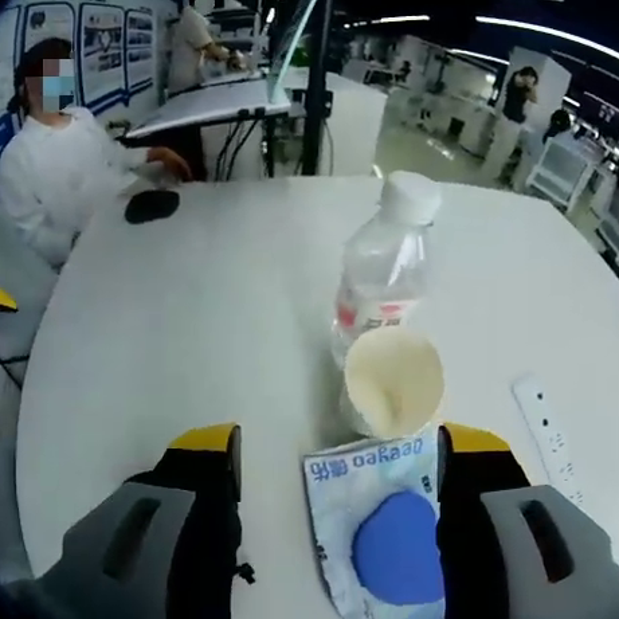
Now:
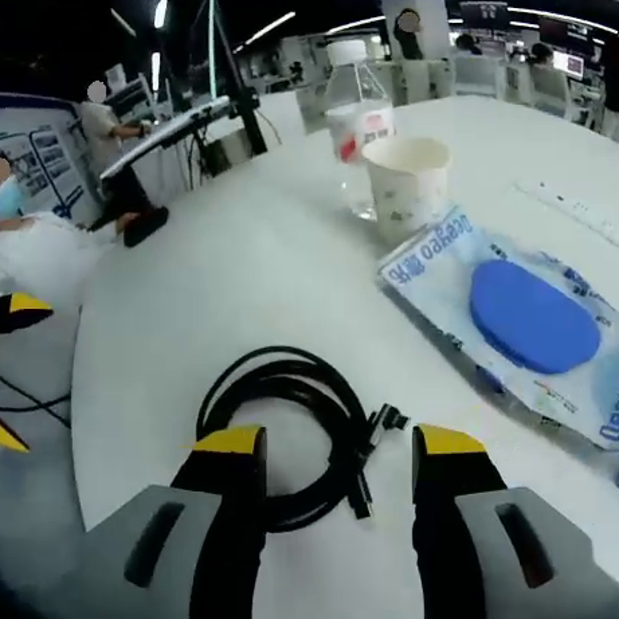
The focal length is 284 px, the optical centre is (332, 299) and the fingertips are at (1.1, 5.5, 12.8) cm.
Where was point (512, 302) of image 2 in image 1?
[394, 542]
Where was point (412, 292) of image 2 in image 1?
[319, 493]
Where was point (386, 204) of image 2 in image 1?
[349, 393]
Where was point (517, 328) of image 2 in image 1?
[379, 564]
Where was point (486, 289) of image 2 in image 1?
[382, 522]
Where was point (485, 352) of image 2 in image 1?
[340, 569]
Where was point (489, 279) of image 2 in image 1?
[394, 512]
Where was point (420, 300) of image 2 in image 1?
[321, 506]
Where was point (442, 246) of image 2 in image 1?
[377, 461]
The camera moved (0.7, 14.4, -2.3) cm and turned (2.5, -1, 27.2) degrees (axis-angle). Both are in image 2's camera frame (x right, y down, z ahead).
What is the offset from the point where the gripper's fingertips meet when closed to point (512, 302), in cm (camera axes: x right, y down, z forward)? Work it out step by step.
In image 1: (394, 542)
Lens distortion: too large to triangulate
Depth by eye ≈ 16.2 cm
Right of the camera ≈ 11.9 cm
Down from the camera ≈ 0.2 cm
From the fingertips = (right, down, depth) − fingertips = (11.9, 0.2, 16.2) − (1.1, 5.5, 12.8) = (10.8, -5.3, 3.4) cm
Would the fingertips close on that exact spot? no
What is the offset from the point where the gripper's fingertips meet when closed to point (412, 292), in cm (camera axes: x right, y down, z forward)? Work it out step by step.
In image 1: (319, 493)
Lens distortion: too large to triangulate
Depth by eye ≈ 19.1 cm
Right of the camera = (x − centre x) × depth ÷ focal length = (412 − 332) × 19.1 ÷ 284 = 5.4 cm
Down from the camera = (y − centre y) × depth ÷ focal length = (292 − 299) × 19.1 ÷ 284 = -0.5 cm
From the fingertips = (right, down, depth) − fingertips = (5.4, -0.5, 19.1) − (1.1, 5.5, 12.8) = (4.3, -6.0, 6.3) cm
Would the fingertips close on that exact spot? no
